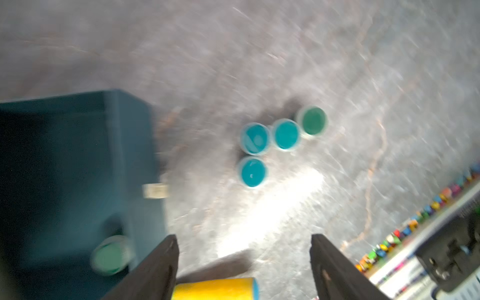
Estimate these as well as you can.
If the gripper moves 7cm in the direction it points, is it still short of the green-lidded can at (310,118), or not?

Yes.

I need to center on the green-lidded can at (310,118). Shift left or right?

Confirmed: right.

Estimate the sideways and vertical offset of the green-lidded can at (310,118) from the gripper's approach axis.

The gripper should go 7.6cm right and 3.2cm up.

